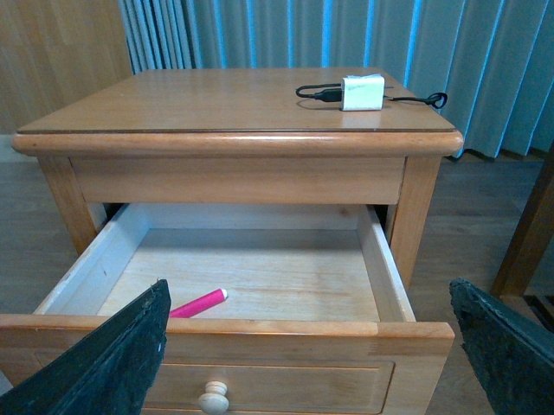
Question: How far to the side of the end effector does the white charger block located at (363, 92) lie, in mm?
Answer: 92 mm to the right or so.

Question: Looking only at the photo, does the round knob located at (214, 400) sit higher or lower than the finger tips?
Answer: The round knob located at (214, 400) is lower in the photo.

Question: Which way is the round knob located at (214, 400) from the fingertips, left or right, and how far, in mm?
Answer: For the round knob located at (214, 400): 59 mm to the left.

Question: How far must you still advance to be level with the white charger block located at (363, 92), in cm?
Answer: Estimated 35 cm.

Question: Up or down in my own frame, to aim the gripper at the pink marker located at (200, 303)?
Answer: For pointing at the pink marker located at (200, 303), the required vertical shift in the end effector's frame is down.

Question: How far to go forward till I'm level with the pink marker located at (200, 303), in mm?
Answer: Still 221 mm.

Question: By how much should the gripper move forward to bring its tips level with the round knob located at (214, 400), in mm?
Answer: Close to 86 mm.

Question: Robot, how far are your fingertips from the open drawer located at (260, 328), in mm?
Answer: It's 170 mm.

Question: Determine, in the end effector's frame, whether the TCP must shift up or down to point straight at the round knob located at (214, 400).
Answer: For pointing at the round knob located at (214, 400), the required vertical shift in the tool frame is down.

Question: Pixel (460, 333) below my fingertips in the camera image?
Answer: Yes.

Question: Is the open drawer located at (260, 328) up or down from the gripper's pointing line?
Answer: To aim directly at the open drawer located at (260, 328), the end effector must shift, in its own frame, down.

